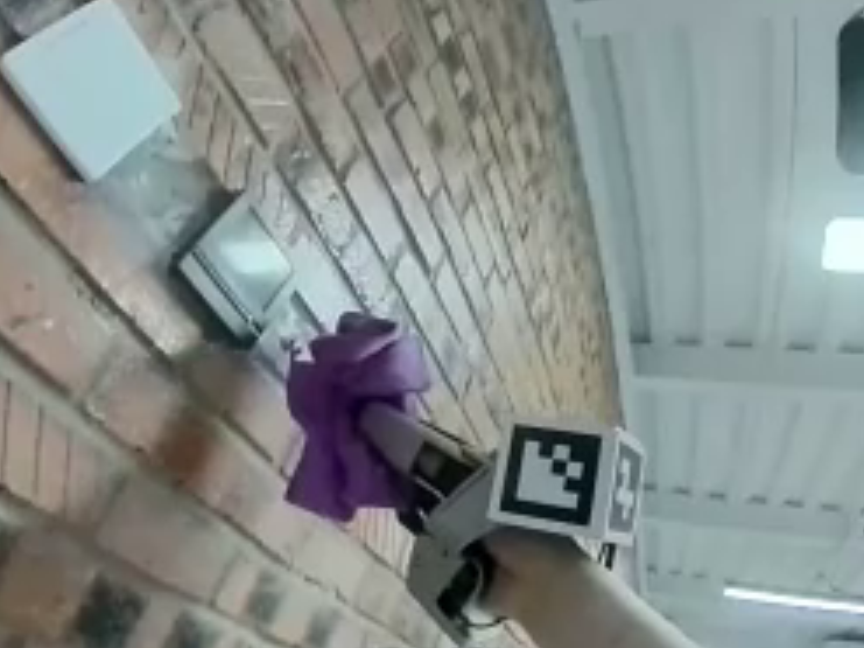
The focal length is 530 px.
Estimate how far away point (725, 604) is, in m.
3.319
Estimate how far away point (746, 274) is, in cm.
176.5
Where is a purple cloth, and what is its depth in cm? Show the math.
Position in the image: (369, 366)
Edges: (332, 516), (370, 316)
Apparent size = √((370 - 332)² + (516 - 316)²) = 204 px
Real size ≈ 15.1 cm
Distance from the camera = focal length × real size / apparent size = 530 × 15.1 / 204 = 39.2 cm
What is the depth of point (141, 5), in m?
0.292
